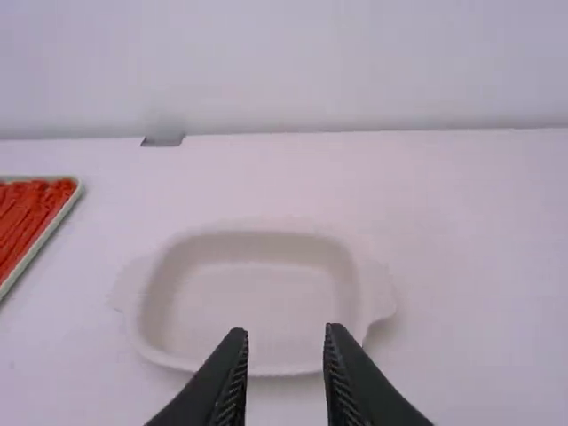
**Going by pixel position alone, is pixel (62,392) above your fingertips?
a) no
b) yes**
a

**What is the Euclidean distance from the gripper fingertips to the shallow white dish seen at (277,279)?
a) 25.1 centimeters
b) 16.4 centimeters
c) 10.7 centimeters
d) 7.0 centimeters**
a

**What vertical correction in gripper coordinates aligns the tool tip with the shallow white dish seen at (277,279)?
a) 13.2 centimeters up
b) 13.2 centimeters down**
b

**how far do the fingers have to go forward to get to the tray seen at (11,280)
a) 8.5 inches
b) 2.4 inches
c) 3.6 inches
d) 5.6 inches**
a

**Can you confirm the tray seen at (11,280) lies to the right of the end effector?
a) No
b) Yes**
a

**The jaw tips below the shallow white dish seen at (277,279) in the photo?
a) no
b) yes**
b

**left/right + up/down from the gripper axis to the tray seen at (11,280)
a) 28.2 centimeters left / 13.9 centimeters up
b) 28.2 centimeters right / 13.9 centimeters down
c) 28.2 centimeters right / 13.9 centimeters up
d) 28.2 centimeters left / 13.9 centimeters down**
d

